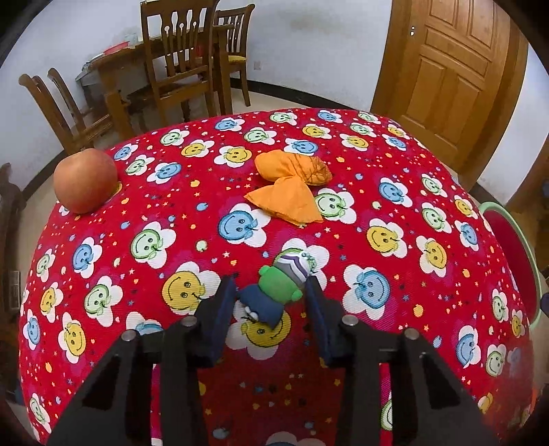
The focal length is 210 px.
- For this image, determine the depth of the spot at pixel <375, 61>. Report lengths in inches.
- It's roughly 38.7 inches from the lens.
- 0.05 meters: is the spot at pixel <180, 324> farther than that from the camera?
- Yes.
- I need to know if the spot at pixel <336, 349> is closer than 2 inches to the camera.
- No.
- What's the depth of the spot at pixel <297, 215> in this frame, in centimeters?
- Roughly 15.0 centimeters.
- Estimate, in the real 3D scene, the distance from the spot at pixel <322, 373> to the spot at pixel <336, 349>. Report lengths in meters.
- Estimated: 0.044 meters.
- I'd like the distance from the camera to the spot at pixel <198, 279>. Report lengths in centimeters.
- It's roughly 12.6 centimeters from the lens.
